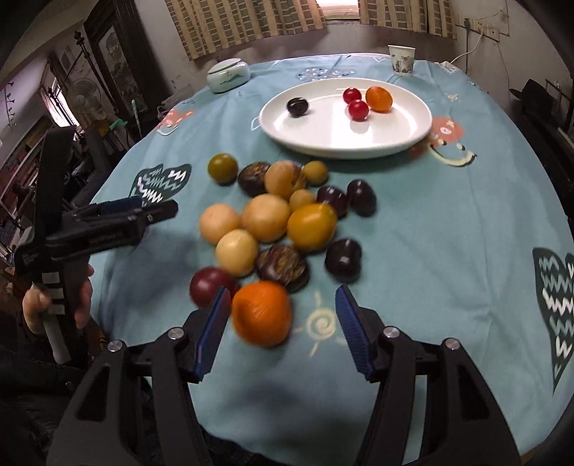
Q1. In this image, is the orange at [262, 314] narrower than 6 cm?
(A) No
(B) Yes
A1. B

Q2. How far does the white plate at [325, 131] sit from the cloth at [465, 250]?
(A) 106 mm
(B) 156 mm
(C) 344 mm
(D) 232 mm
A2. D

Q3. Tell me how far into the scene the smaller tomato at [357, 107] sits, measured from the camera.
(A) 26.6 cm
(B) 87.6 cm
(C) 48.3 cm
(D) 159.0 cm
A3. A

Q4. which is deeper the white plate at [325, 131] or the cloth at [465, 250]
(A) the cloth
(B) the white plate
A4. B

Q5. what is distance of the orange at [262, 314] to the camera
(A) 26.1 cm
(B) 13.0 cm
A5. B

